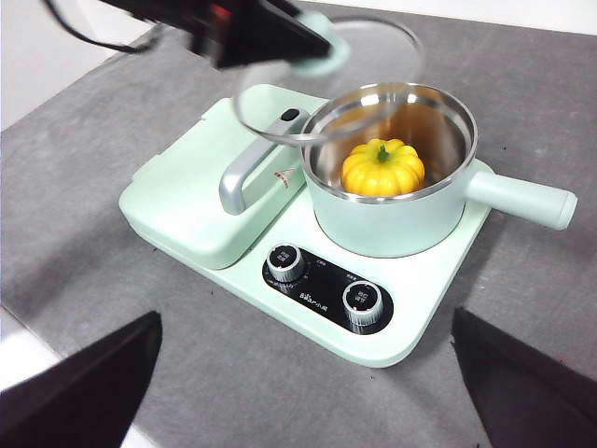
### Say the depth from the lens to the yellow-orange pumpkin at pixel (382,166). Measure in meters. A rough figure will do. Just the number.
0.40

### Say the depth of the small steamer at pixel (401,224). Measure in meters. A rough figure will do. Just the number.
0.35

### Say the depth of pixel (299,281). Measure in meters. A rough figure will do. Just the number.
0.39

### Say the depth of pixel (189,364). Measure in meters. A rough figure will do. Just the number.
0.42

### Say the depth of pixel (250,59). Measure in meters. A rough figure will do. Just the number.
0.32

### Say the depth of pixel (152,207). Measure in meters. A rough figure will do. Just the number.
0.45

